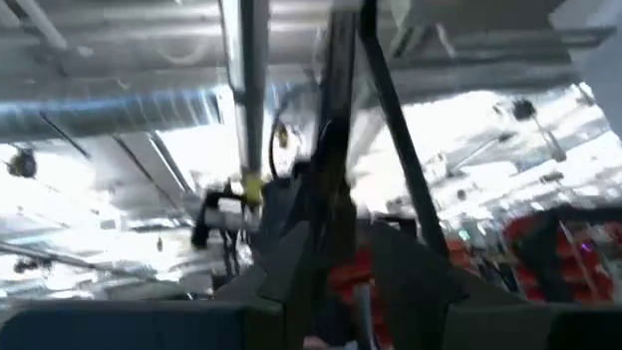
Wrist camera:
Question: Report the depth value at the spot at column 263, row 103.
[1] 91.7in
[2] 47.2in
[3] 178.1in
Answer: 1

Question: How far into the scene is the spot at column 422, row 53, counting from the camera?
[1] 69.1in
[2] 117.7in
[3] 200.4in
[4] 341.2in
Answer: 2

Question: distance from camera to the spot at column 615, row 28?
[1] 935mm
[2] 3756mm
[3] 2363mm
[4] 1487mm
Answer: 3

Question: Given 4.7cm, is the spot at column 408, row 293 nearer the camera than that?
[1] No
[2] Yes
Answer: 1

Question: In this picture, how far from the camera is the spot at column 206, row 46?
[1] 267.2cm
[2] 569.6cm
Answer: 1

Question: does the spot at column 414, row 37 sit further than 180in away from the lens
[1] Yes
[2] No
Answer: 2

